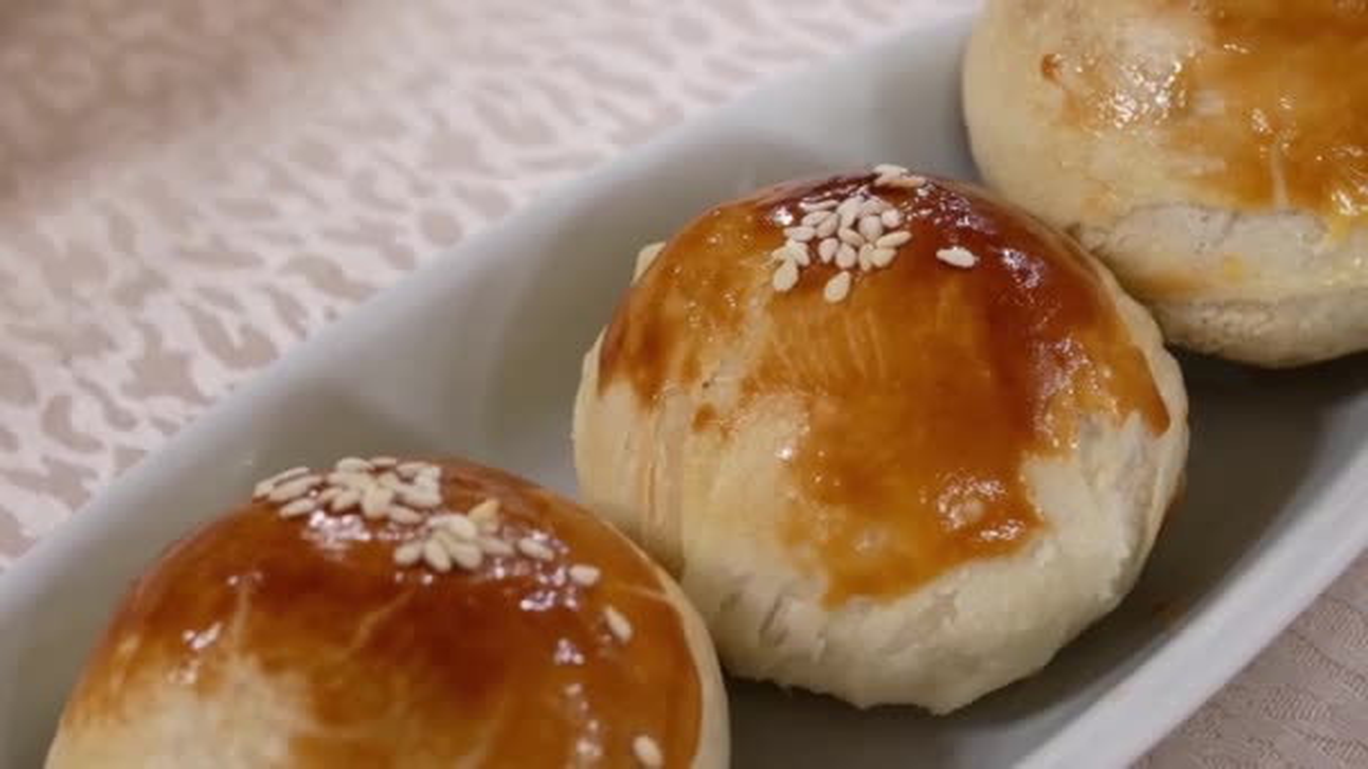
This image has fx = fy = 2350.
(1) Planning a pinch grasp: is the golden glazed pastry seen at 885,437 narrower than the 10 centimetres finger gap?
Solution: Yes
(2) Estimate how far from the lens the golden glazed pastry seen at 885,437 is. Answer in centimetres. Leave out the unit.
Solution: 21.0
